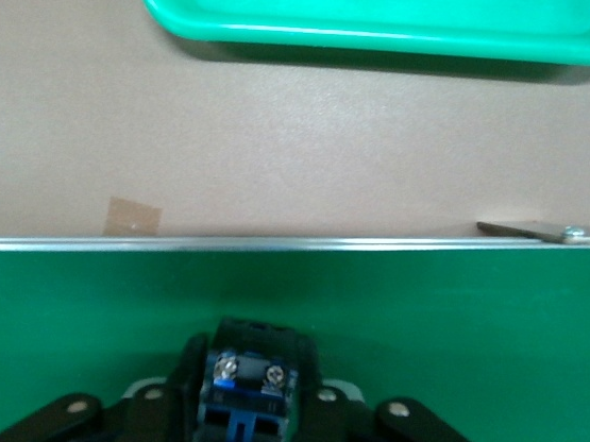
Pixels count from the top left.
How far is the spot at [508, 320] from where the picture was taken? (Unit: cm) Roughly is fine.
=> approx. 16cm
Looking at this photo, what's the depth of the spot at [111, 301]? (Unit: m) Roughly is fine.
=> approx. 0.16m
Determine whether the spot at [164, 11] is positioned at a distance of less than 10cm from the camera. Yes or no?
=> no
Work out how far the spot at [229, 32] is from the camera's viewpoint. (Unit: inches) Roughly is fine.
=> approx. 8in
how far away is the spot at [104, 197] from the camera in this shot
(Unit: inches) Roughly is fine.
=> approx. 9in
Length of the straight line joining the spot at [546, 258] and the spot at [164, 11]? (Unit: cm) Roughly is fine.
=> approx. 20cm
